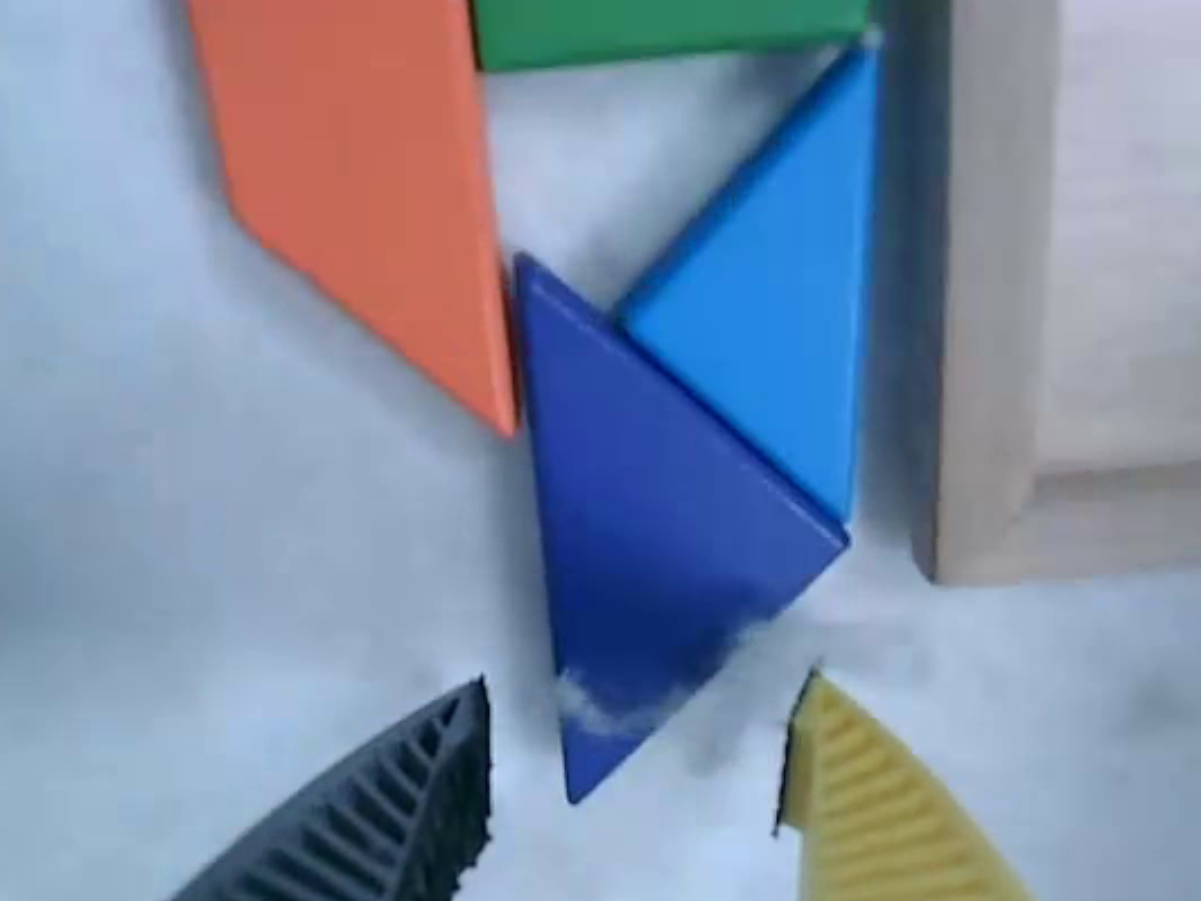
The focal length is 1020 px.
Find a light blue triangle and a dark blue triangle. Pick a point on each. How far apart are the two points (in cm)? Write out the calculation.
Light blue triangle: at (777, 312), depth ≈ 10.5 cm
Dark blue triangle: at (653, 527), depth ≈ 11.4 cm
Gap across the image ≈ 2.5 cm
Depth gap = 11.4 - 10.5 = 0.9 cm
Distance = √(gap across the image² + depth gap²) = √(2.5² + 0.9²) = 2.7 cm
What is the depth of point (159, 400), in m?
0.12
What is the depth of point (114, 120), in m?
0.11
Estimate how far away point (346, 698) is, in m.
0.13
